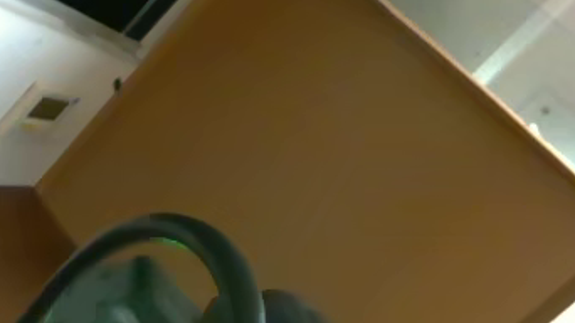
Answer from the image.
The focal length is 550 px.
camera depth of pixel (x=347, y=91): 99.5 centimetres
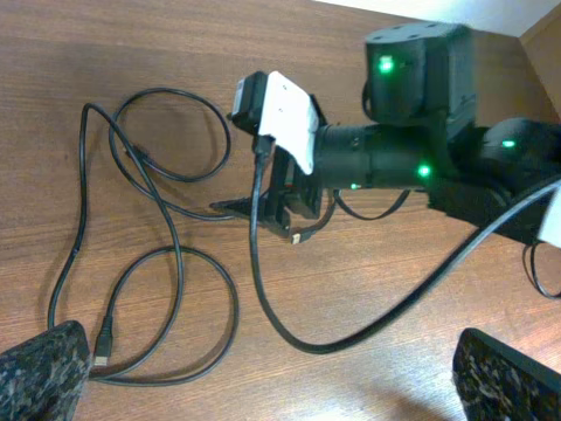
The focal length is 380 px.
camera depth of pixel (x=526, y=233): 24.8 centimetres
